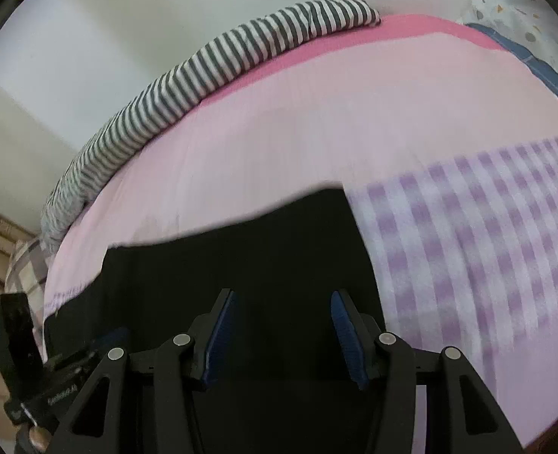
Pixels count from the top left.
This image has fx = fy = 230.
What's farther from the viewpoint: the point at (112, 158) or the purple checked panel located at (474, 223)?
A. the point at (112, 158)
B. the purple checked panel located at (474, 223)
A.
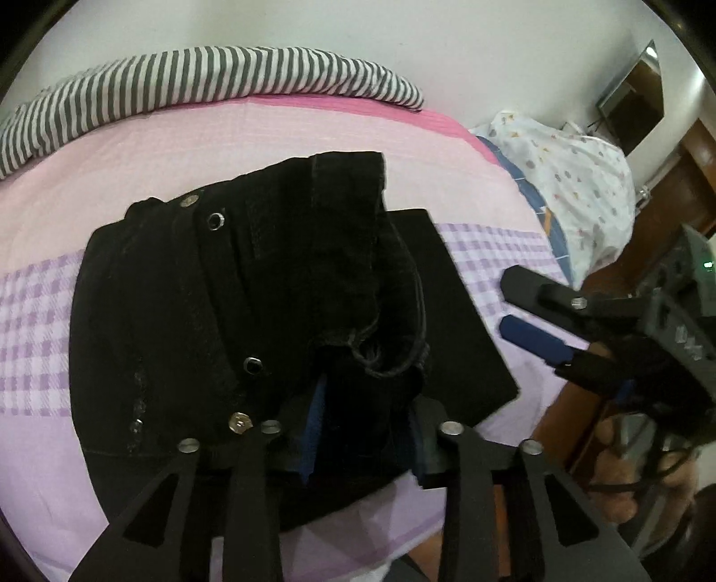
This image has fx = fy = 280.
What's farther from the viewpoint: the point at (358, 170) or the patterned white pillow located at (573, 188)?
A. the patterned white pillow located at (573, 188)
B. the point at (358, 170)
A.
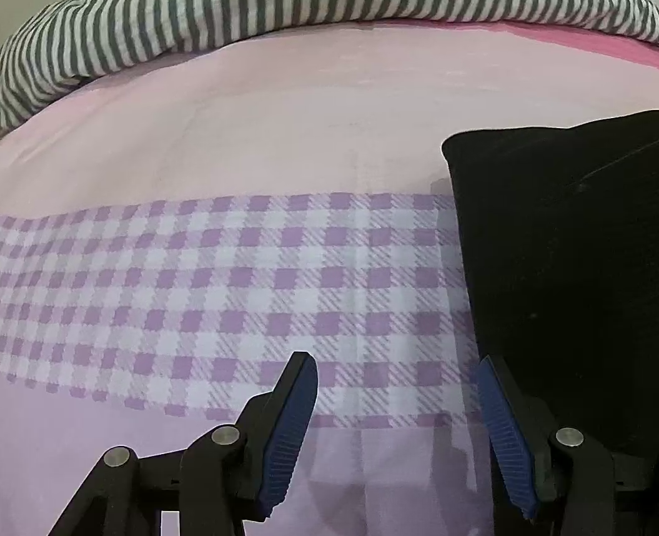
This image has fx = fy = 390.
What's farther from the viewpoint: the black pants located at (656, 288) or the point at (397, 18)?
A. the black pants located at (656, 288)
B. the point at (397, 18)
B.
